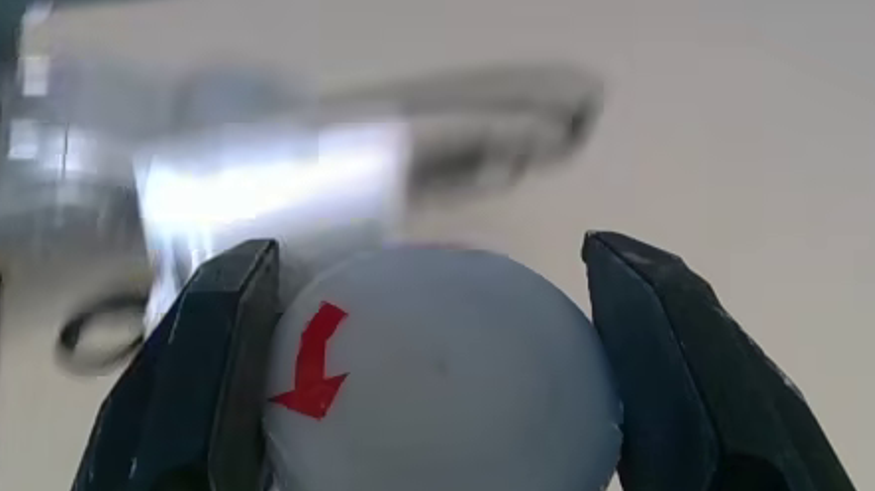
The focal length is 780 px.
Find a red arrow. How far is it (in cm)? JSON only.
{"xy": [313, 391], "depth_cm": 10.6}
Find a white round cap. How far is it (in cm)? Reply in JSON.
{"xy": [442, 416], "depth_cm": 10.4}
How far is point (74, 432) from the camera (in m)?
0.378
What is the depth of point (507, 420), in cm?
10.4
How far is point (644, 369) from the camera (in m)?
0.102
